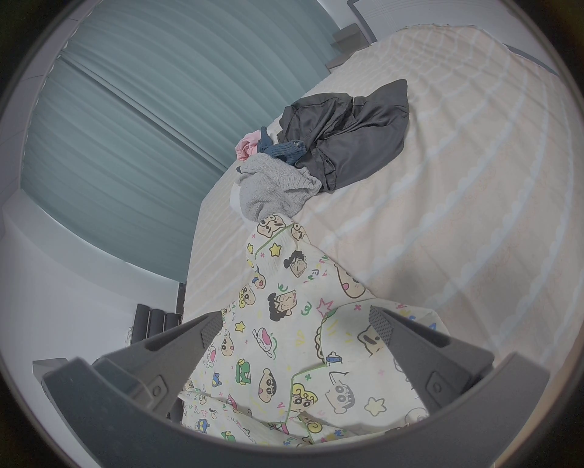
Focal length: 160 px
the spot at pixel 359,266 camera depth - 195 mm
the spot at pixel 361,300 camera range - 159 mm
lens-to-spot at pixel 376,286 distance - 169 mm
camera range to the spot at pixel 360,316 - 146 mm
